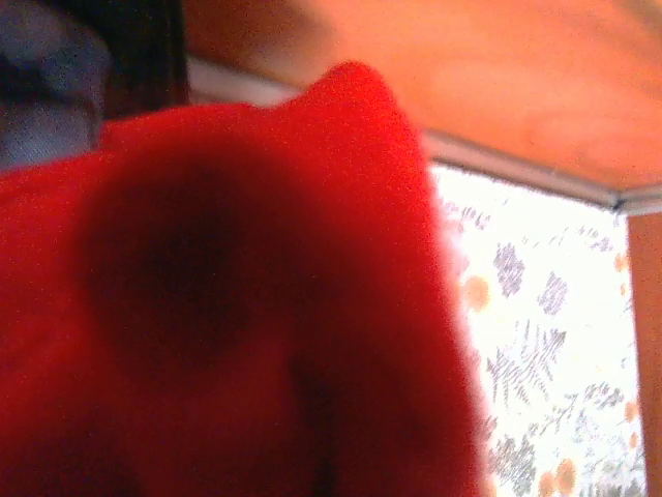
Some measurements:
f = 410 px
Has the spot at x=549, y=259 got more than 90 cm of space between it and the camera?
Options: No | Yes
No
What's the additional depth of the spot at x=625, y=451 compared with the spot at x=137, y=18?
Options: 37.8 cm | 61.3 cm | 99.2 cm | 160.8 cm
37.8 cm
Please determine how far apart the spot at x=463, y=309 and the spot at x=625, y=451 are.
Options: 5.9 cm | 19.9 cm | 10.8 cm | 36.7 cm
36.7 cm
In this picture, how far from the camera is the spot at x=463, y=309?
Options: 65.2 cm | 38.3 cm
38.3 cm
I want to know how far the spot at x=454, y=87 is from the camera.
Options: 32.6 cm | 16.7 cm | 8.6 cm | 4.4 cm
32.6 cm
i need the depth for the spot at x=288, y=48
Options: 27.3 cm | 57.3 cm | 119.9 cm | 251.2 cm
27.3 cm
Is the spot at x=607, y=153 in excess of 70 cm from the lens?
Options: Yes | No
No
